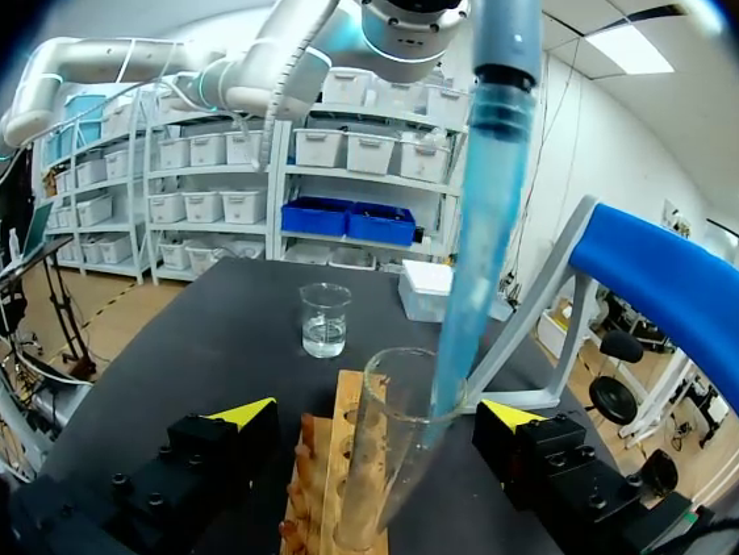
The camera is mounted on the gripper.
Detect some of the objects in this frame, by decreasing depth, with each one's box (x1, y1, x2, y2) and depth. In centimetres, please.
white storage bin: [329, 247, 376, 271], 206.8 cm
blue plastic bin: [347, 203, 416, 246], 162.8 cm
white storage bin: [220, 191, 267, 224], 162.6 cm
blue plastic bin: [281, 197, 354, 237], 159.8 cm
white storage bin: [183, 192, 222, 224], 158.7 cm
white storage bin: [149, 192, 187, 224], 151.7 cm
white storage bin: [400, 141, 450, 183], 146.3 cm
white storage bin: [347, 133, 397, 175], 142.1 cm
white storage bin: [295, 129, 345, 168], 140.5 cm
white storage bin: [189, 134, 226, 167], 140.4 cm
white storage bin: [159, 138, 191, 170], 138.6 cm
white storage bin: [427, 85, 469, 129], 134.1 cm
white storage bin: [322, 68, 372, 105], 124.8 cm
white storage bin: [398, 260, 452, 322], 45.2 cm
glass beaker: [300, 283, 351, 358], 36.2 cm

